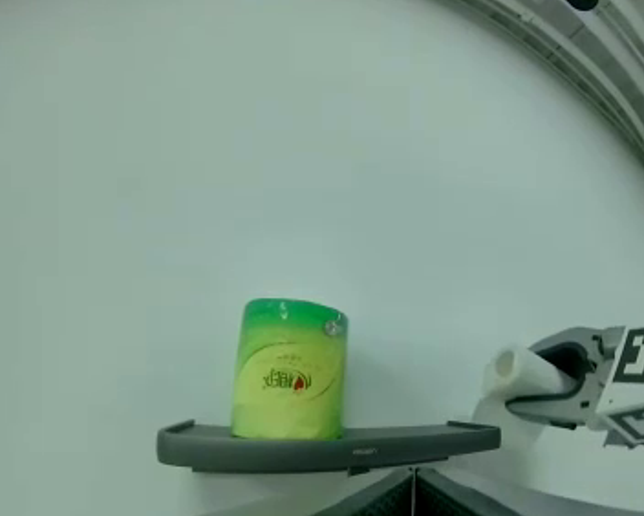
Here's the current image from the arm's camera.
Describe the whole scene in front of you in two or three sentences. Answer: A green and yellow wrapped package stands on a dark grey shelf against a pale wall. To the right, a grey gripper-like device with a black-and-white marker is next to a white roll. Part of a curved structure shows in the top right corner.
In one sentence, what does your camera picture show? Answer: It shows a green and yellow wrapped package on a dark grey ledge, with a white roll and a grey mechanical device off to the right.
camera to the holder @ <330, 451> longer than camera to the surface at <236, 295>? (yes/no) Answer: no
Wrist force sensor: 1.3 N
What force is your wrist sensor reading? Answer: 1.3 N
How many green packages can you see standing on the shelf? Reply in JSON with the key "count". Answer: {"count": 1}
